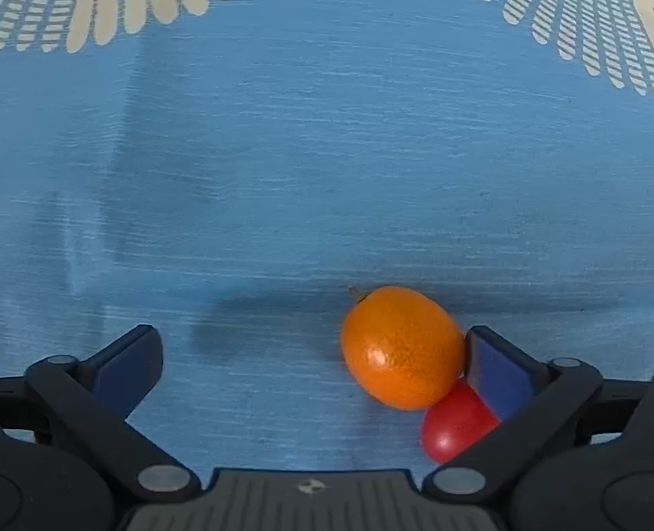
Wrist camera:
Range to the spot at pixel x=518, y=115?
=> 0.191m.
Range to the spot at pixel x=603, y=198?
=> 0.186m.
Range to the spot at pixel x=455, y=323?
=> 0.155m.
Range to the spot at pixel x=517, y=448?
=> 0.070m.
